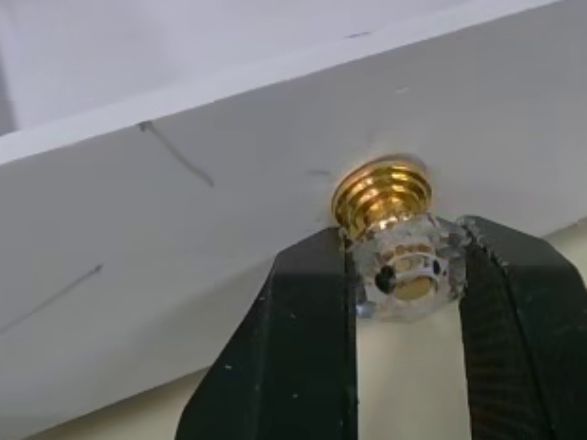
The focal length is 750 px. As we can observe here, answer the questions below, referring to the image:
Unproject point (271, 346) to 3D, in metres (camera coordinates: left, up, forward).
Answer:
(0.002, -0.012, 0.070)

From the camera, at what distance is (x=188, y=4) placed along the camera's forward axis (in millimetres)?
170

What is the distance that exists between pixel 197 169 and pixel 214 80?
1.1 cm

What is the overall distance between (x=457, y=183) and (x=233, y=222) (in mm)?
32

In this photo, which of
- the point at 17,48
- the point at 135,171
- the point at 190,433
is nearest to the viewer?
the point at 190,433

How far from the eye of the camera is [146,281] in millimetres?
98

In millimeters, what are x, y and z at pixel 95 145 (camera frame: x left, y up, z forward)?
(21, 8, 81)

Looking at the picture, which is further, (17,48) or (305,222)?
(17,48)

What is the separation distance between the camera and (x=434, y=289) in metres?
0.09

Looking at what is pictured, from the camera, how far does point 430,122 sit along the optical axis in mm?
96

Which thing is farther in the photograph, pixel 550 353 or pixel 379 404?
pixel 379 404

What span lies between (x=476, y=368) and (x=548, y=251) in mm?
16

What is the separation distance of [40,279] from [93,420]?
0.03 meters

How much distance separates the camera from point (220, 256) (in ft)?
0.33

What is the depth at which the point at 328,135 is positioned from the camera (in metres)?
0.09

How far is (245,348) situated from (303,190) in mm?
28

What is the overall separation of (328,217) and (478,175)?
0.075 ft

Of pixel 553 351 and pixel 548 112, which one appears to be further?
pixel 548 112

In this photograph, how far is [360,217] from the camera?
0.313 feet

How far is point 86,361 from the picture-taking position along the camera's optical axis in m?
0.11

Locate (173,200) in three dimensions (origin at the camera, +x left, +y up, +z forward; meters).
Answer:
(0.014, 0.002, 0.090)

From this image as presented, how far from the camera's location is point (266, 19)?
0.16 metres

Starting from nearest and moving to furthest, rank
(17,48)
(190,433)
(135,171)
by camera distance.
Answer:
(190,433) → (135,171) → (17,48)
